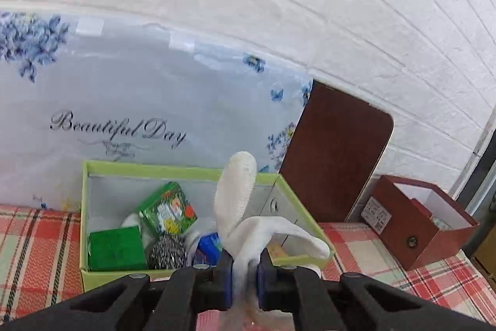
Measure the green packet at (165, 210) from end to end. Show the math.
Physical size ≈ 6.3 cm
Edge pixels: (153, 192), (182, 233)
Apparent size = sqrt((182 - 153)^2 + (233 - 192)^2) = 50 px
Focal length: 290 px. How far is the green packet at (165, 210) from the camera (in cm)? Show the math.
Depth = focal length * physical size / apparent size = 290 * 6.3 / 50 = 36.5 cm
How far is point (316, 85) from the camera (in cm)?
38.5
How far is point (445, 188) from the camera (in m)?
0.75
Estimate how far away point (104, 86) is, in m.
0.29
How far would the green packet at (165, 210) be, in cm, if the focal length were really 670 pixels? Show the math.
Depth = focal length * physical size / apparent size = 670 * 6.3 / 50 = 84.4 cm
